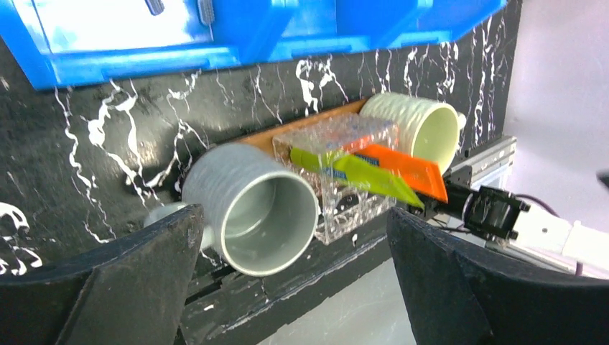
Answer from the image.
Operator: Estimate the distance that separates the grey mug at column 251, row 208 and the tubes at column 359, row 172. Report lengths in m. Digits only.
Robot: 0.129
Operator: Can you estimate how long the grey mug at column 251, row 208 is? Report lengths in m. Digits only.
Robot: 0.124
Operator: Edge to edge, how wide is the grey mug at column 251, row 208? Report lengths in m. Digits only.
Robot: 0.081
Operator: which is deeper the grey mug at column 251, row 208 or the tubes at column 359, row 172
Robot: grey mug
